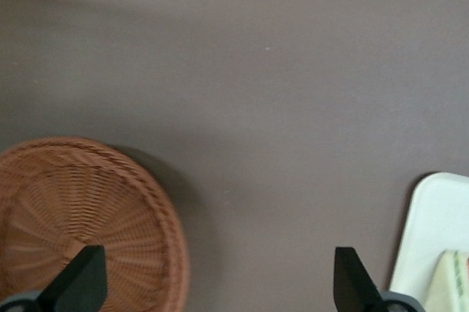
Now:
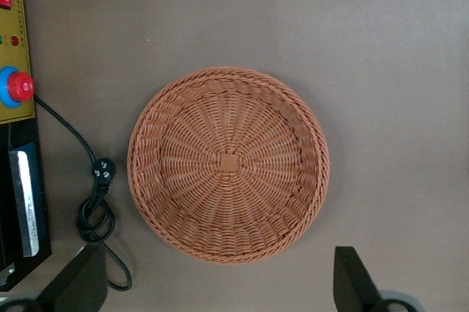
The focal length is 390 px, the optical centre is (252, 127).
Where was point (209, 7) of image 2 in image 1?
[112, 65]
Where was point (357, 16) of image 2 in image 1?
[277, 124]
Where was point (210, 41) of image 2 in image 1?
[103, 103]
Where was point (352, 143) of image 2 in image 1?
[233, 271]
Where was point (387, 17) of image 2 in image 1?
[311, 136]
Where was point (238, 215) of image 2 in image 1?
out of view
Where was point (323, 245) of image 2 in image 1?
out of view
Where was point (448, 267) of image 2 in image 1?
out of view
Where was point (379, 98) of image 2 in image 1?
[278, 227]
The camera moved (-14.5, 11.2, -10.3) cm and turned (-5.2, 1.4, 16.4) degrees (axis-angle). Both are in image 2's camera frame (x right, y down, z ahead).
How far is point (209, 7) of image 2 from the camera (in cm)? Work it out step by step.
Match in image 1: (112, 65)
Lens distortion: small
Without the rotation = (112, 65) rotated by (5.2, -1.4, -16.4) degrees = (82, 73)
Shift in x = 82 - 209 = -127 px
Pixels from centre = 82 - 252 = -170 px
Depth = (focal length * move right - pixels from centre * move ahead) / shift = (390 * (-14.5) - (-170) * (-10.3)) / (-127) = (-5655 - 1751) / (-127) = -7406 / (-127) = 58.3 cm
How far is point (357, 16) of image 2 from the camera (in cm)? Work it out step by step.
Match in image 1: (277, 124)
Lens distortion: small
Without the rotation = (277, 124) rotated by (5.2, -1.4, -16.4) degrees = (261, 83)
Shift in x = 261 - 357 = -96 px
Pixels from centre = 261 - 252 = 9 px
Depth = (focal length * move right - pixels from centre * move ahead) / shift = (390 * (-14.5) - 9 * (-10.3)) / (-96) = (-5655 - (-92.7)) / (-96) = -5562.3 / (-96) = 57.9 cm
